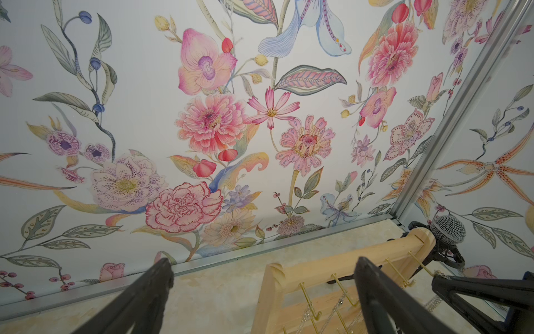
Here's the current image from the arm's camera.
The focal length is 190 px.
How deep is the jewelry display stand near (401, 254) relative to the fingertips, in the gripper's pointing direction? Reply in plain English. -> Estimated 0.101 metres.
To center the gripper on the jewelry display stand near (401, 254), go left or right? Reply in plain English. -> Easy: right.
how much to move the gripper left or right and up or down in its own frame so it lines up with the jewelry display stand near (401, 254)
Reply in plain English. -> Move 0.175 metres right and 0.118 metres down.
